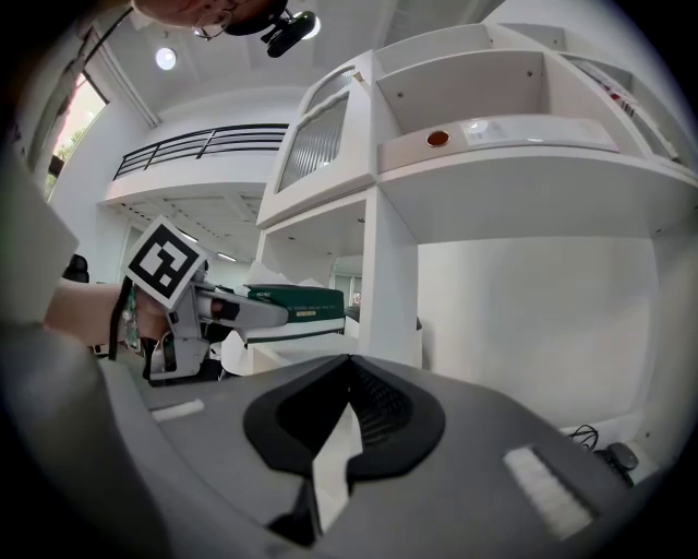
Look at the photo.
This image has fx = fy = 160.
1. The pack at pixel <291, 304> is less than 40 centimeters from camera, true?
Yes.
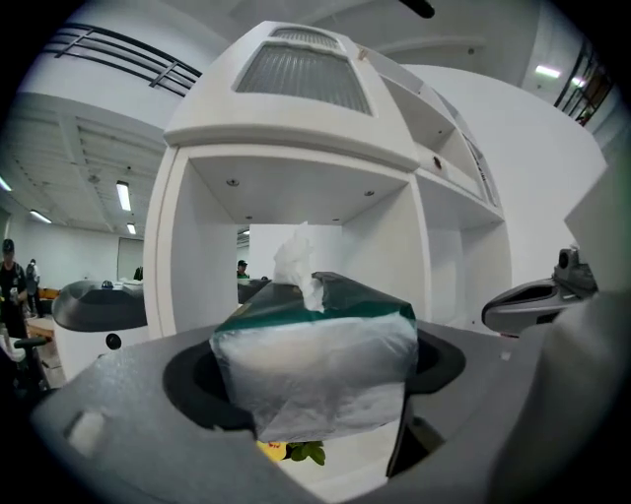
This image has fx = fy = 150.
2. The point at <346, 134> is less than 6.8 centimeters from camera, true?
No.
